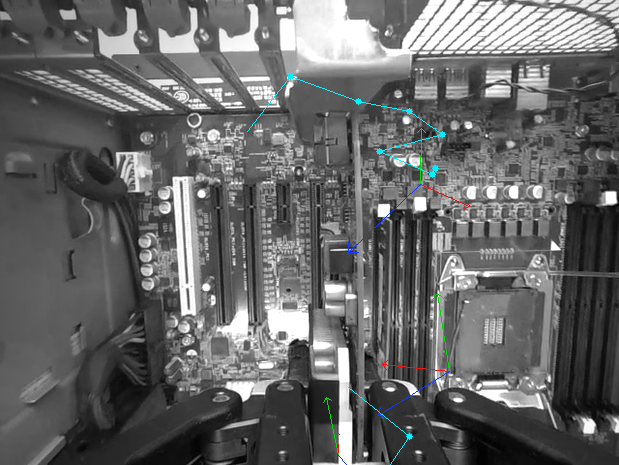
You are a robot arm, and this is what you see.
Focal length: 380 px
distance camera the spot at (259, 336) Around 23.9 cm
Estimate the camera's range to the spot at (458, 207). Around 24.1 cm
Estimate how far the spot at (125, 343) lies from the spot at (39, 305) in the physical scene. Around 5.9 cm
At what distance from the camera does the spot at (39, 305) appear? Around 16.6 cm
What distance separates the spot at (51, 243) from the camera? Around 17.5 cm
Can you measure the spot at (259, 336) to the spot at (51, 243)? Around 12.4 cm
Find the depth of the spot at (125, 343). Around 21.5 cm
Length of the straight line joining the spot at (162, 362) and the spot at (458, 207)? Around 21.5 cm
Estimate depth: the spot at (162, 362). Around 24.7 cm
